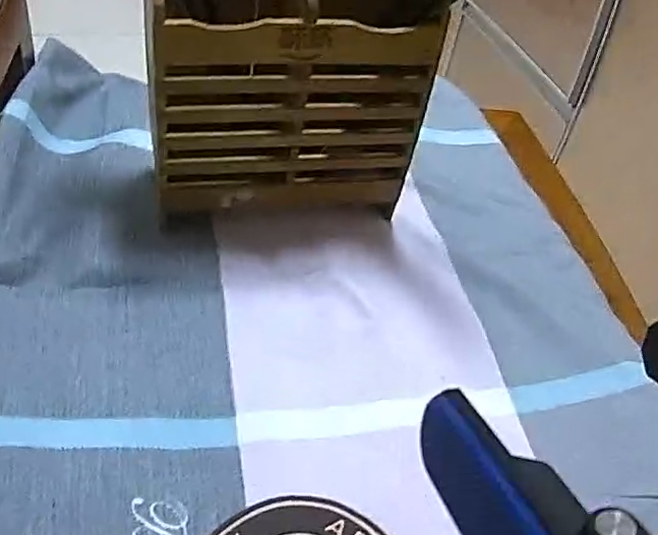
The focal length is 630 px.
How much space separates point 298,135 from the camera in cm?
31.0

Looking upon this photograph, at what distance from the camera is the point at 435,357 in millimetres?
303

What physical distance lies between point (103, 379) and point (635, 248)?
2.397 feet

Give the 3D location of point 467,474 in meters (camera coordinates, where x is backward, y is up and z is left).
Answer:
(-0.104, -0.036, -0.026)

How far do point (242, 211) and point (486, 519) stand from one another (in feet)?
0.90

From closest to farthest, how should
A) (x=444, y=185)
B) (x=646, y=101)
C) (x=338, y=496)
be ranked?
(x=338, y=496) < (x=444, y=185) < (x=646, y=101)

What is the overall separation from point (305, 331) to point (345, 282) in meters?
0.04

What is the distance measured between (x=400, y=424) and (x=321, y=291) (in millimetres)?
84

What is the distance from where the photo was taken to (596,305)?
34.1cm

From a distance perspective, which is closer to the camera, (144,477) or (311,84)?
(144,477)

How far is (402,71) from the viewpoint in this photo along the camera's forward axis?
0.30 meters

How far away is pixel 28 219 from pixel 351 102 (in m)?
0.18

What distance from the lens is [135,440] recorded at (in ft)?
0.80

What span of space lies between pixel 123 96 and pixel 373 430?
295mm

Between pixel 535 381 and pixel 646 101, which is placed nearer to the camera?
pixel 535 381

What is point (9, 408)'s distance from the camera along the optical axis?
0.24m

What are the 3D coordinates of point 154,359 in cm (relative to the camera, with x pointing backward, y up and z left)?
(-27.5, -4.3, 7.8)

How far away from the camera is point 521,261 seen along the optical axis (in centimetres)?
35.8

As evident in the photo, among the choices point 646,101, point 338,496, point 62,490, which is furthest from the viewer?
point 646,101

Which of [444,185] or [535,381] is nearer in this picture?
[535,381]

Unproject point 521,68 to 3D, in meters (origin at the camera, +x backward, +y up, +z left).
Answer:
(-0.982, 0.318, -0.336)

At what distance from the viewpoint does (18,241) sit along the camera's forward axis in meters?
0.29

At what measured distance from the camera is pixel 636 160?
757 mm
